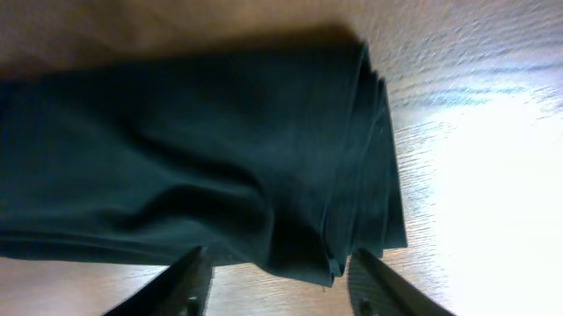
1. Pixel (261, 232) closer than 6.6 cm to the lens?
nope
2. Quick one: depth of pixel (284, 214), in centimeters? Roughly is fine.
18 cm
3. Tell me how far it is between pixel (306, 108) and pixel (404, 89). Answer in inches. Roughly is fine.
2 in
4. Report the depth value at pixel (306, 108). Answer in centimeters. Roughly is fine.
13 cm
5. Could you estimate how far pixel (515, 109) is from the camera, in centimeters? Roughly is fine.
14 cm
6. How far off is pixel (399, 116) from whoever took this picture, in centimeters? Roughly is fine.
15 cm
